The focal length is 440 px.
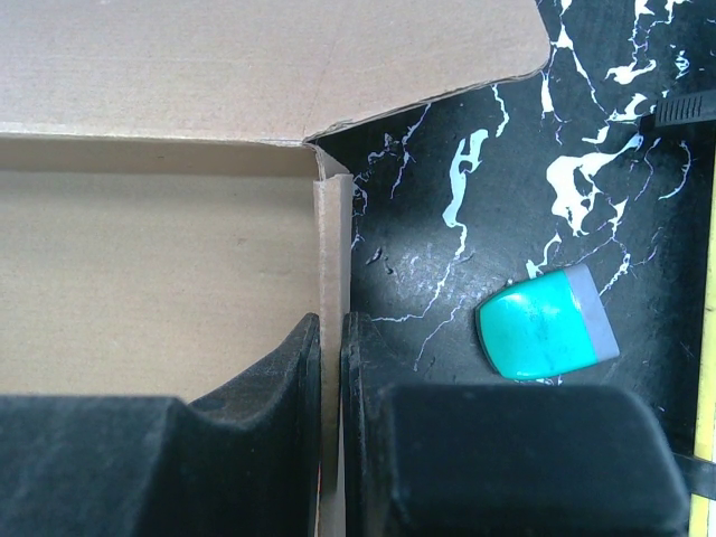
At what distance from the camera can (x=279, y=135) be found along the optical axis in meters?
0.130

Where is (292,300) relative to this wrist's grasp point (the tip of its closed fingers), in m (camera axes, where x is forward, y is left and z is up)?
(0.022, 0.018, 0.006)

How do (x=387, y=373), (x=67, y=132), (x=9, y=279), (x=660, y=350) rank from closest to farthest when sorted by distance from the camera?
(x=387, y=373) → (x=67, y=132) → (x=9, y=279) → (x=660, y=350)

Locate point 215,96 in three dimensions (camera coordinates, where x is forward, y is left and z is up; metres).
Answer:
(0.141, 0.046, 0.057)

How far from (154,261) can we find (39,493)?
0.156m

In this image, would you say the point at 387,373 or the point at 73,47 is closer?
the point at 387,373

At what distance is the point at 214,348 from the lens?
0.177m

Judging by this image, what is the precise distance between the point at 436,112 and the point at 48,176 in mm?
176

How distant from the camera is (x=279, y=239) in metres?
0.166

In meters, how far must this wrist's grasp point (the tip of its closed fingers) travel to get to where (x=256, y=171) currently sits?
0.062

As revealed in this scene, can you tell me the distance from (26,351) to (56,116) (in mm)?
100

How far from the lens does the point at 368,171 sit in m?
0.227

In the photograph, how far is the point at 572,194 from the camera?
8.39 inches

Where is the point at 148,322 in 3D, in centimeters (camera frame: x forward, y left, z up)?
(17.7, 8.5, -2.0)

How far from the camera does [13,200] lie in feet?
0.563

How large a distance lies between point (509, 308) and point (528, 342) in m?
0.017

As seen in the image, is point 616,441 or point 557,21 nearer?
point 616,441

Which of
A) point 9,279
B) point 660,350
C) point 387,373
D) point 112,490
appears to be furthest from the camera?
point 660,350

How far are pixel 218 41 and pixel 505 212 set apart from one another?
14.6 centimetres

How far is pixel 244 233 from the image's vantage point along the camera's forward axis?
167 millimetres

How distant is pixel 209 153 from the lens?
15.6 cm

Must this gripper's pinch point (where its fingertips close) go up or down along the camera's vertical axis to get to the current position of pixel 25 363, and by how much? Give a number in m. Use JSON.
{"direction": "down", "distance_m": 0.022}

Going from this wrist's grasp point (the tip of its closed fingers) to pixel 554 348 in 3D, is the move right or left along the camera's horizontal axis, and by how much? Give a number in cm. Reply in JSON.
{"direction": "right", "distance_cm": 9.2}

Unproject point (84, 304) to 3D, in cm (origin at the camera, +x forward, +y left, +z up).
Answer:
(17.7, 11.2, -1.3)

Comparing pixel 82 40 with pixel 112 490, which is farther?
pixel 82 40

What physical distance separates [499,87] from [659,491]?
0.744ft

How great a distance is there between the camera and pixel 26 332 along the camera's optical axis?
0.597 feet
